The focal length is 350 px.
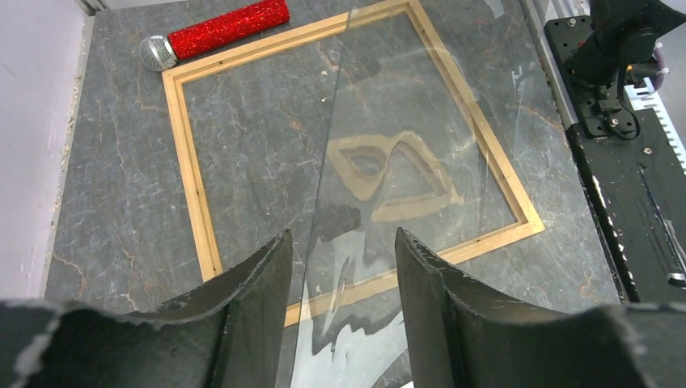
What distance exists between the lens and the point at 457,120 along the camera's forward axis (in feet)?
1.611

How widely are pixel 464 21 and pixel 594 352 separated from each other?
23.93 inches

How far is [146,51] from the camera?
1.650ft

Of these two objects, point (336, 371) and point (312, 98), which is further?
point (312, 98)

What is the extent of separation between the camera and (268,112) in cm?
51.1

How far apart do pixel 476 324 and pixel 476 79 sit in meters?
0.518

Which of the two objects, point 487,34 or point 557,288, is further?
point 487,34

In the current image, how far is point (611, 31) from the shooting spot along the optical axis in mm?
389

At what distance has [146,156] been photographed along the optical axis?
498 millimetres

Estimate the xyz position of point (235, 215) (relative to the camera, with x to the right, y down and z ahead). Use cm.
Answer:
(-15.0, 2.6, 46.3)

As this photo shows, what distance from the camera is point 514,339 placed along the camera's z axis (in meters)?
0.047

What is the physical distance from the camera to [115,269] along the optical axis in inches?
17.61

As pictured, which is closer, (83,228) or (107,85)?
(83,228)

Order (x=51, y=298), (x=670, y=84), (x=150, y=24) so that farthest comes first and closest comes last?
(x=150, y=24) → (x=670, y=84) → (x=51, y=298)

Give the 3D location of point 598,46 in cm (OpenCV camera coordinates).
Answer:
(30.7, -18.4, 42.7)

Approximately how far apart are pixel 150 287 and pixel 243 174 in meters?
0.184

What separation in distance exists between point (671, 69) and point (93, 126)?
2.778 feet

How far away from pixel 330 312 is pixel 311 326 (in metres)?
0.027

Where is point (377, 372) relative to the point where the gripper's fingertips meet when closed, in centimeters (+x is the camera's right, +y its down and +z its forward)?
(3.4, 18.1, 24.4)

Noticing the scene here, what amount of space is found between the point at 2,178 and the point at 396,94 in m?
0.517

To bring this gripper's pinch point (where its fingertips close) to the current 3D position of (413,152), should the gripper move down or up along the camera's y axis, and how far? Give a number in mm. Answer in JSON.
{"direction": "up", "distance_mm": 77}

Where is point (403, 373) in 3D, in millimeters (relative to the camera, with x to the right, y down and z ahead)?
(61, 200, 392)

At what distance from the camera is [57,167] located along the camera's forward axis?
1.632ft

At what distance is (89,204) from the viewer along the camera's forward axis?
18.83 inches

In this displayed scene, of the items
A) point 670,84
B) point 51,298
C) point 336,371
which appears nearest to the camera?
point 336,371

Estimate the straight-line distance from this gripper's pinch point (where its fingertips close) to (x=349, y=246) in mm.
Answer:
296

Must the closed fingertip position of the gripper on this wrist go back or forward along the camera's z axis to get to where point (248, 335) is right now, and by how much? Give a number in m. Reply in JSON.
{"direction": "back", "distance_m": 0.068}
